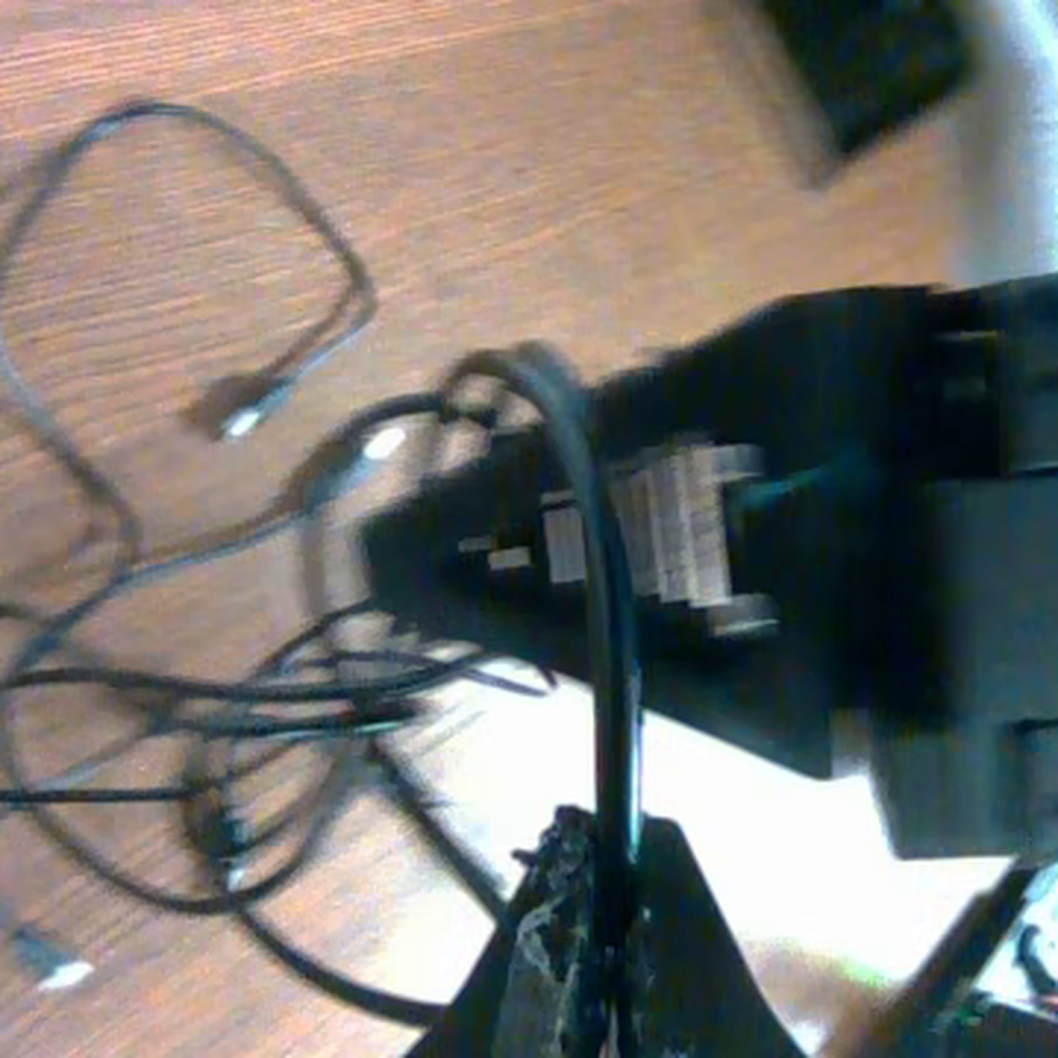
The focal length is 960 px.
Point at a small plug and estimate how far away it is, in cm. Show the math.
Location: (48, 959)
Opposite edges: (12, 938), (74, 983)
Apparent size = √((74 - 12)² + (983 - 938)²) = 77 px
Real size ≈ 2.5 cm
Depth = focal length × real size / apparent size = 960 × 2.5 / 77 = 31.2 cm
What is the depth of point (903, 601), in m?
0.118
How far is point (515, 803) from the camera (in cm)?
42.6
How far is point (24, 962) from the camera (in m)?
0.313
